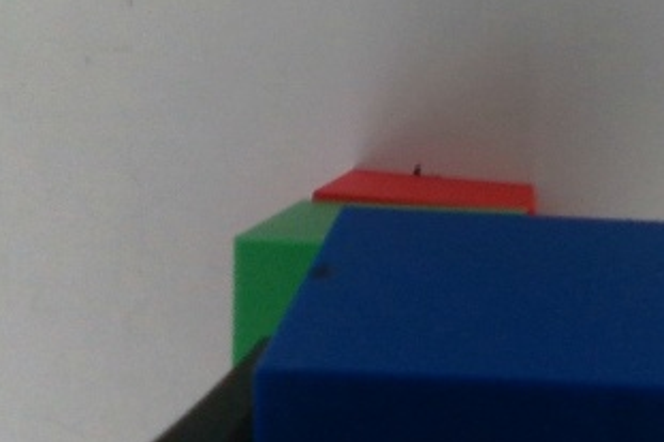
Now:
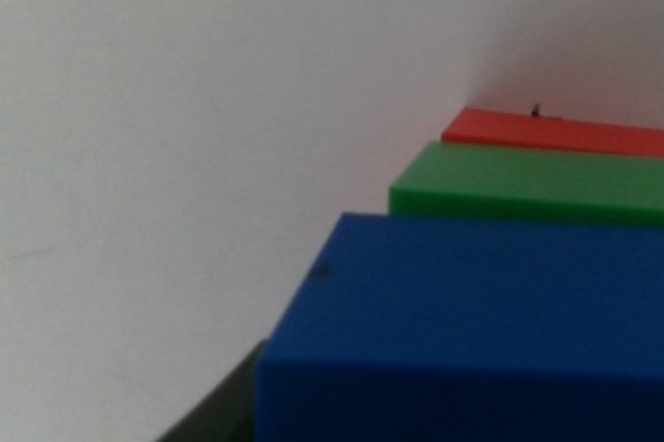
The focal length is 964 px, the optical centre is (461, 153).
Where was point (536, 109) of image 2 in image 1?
[418, 169]
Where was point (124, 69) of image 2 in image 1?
[50, 141]
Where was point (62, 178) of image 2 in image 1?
out of view
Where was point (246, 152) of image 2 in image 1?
[160, 213]
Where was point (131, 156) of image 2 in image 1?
[56, 219]
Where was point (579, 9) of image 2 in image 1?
[451, 80]
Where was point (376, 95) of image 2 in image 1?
[275, 159]
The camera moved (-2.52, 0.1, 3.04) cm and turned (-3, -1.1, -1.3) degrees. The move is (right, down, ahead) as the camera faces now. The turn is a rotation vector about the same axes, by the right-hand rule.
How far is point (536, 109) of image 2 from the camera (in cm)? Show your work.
Match in image 1: (418, 169)
Lens distortion: small
Corrected for the turn = (418, 169) rotated by (3, 1.1, 1.3) degrees = (437, 118)
Disparity in x = 437 - 536 = -99 px
Pixels from centre = 437 - 461 = -24 px
Depth = (focal length * move right - pixels from centre * move ahead) / disparity = (964 * (-2.52) - (-24) * 3.04) / (-99) = (-2429.28 - (-72.96)) / (-99) = -2356.32 / (-99) = 23.8 cm
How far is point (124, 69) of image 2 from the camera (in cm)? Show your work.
Match in image 1: (50, 141)
Lens distortion: small
Corrected for the turn = (50, 141) rotated by (3, 1.1, 1.3) degrees = (72, 82)
Disparity in x = 72 - 124 = -52 px
Pixels from centre = 72 - 461 = -389 px
Depth = (focal length * move right - pixels from centre * move ahead) / disparity = (964 * (-2.52) - (-389) * 3.04) / (-52) = (-2429.28 - (-1182.56)) / (-52) = -1246.72 / (-52) = 24.0 cm
